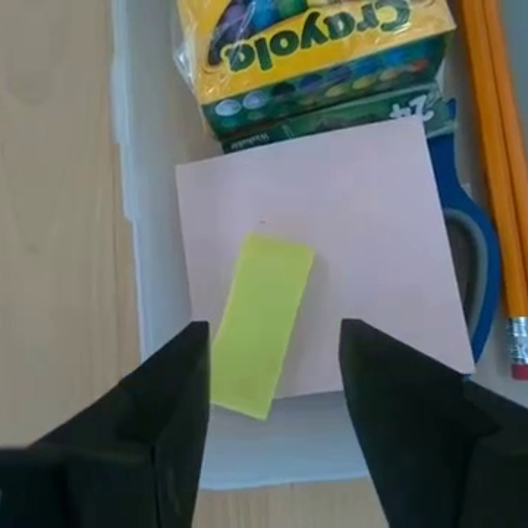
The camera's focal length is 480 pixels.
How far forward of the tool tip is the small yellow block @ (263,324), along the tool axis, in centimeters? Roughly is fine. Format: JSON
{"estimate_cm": 2}

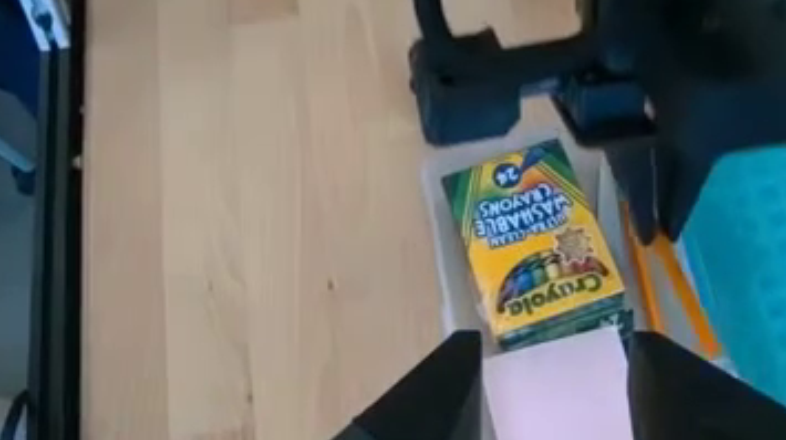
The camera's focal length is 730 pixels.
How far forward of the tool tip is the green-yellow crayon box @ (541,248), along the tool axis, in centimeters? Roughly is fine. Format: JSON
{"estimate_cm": 26}

